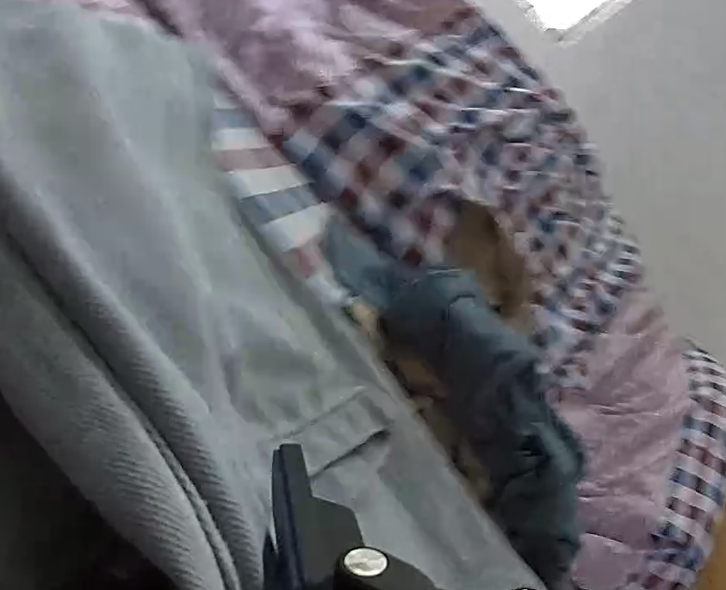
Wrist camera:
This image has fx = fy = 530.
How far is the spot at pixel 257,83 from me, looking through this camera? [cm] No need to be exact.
51 centimetres

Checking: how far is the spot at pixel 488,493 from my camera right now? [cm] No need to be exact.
37 centimetres

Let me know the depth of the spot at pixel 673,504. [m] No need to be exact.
0.62 metres

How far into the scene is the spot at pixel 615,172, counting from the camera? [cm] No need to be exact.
114 centimetres

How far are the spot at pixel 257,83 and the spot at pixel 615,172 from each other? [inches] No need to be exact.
38 inches

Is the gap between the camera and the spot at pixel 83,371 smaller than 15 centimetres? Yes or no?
yes

